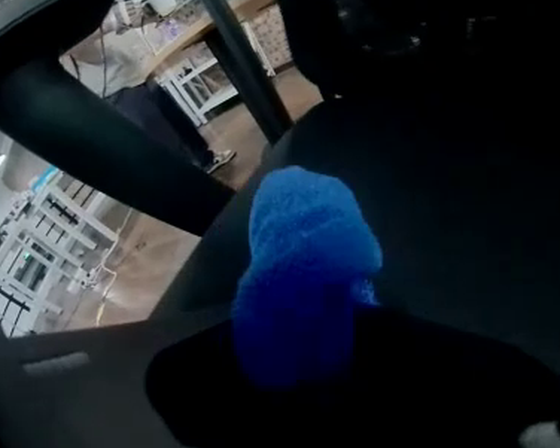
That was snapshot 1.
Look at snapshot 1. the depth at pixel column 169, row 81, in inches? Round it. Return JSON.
{"result_in": 84}
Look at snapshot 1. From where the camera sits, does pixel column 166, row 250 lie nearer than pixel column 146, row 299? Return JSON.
{"result": false}
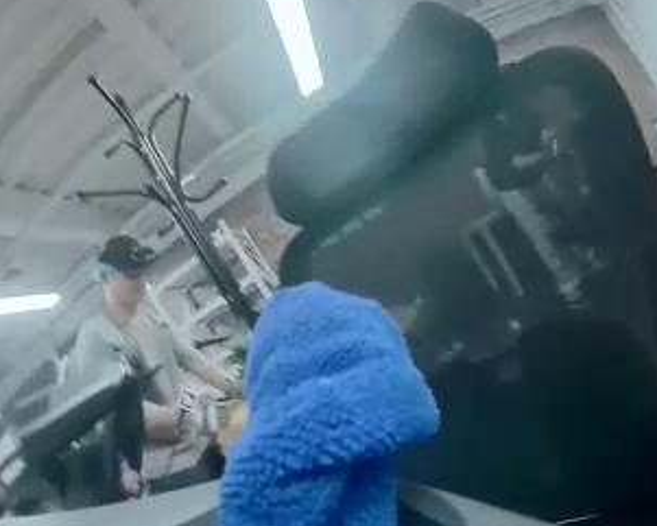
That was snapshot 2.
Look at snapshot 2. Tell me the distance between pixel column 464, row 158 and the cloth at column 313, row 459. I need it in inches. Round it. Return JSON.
{"result_in": 14}
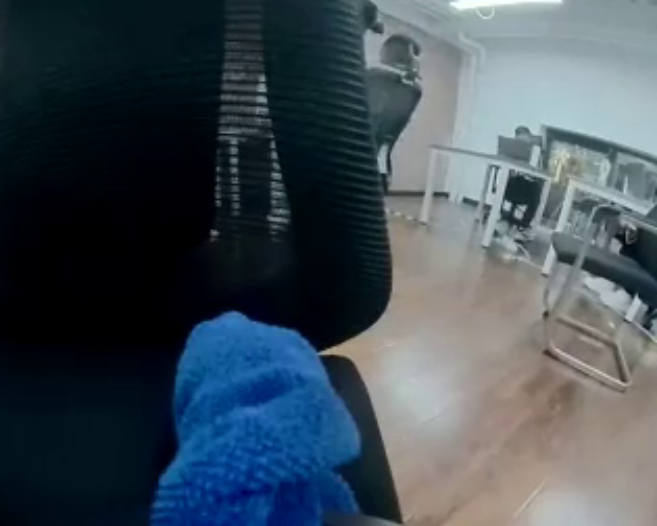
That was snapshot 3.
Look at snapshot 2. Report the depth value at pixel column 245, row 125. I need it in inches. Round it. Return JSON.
{"result_in": 107}
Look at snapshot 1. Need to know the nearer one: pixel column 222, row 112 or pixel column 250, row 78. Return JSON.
{"result": "pixel column 250, row 78"}
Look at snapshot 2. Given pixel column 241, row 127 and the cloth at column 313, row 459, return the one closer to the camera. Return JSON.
{"result": "cloth at column 313, row 459"}
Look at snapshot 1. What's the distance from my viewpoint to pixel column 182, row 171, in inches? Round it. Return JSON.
{"result_in": 7}
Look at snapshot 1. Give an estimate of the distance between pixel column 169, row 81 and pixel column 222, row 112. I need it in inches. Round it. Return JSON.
{"result_in": 30}
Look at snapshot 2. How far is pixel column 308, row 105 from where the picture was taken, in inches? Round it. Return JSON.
{"result_in": 107}
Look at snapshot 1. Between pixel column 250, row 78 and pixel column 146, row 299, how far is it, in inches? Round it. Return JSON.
{"result_in": 44}
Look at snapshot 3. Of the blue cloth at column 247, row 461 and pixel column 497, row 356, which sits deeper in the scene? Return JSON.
{"result": "pixel column 497, row 356"}
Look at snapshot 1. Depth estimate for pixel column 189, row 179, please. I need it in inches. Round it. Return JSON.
{"result_in": 7}
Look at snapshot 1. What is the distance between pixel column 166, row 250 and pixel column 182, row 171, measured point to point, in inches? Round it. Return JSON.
{"result_in": 47}
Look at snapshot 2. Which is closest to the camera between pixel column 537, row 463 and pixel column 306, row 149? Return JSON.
{"result": "pixel column 537, row 463"}
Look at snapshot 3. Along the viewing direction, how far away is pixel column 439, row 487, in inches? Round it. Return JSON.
{"result_in": 26}
